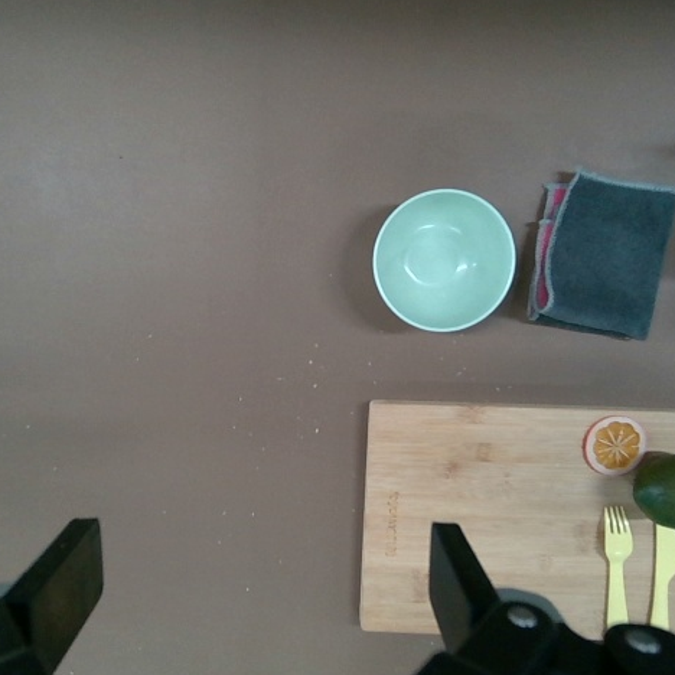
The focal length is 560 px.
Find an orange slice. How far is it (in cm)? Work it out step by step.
Location: (616, 439)
Edge pixels: (584, 445), (645, 445)
Size in pixels = 645 - 584 = 61 px
Real size: about 5.7 cm
Distance = focal length * real size / size in pixels = 560 * 5.7 / 61 = 52.3 cm
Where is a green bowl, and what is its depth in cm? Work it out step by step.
Location: (443, 261)
Edge pixels: (444, 189), (444, 331)
Size in pixels = 331 - 189 = 142 px
Real size: about 12.0 cm
Distance = focal length * real size / size in pixels = 560 * 12.0 / 142 = 47.3 cm
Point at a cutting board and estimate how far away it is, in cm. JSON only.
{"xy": [501, 470], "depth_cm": 53.3}
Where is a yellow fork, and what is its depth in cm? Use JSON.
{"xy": [619, 545], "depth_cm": 52.9}
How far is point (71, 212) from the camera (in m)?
0.529
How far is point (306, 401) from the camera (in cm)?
54.6
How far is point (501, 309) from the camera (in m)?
0.527
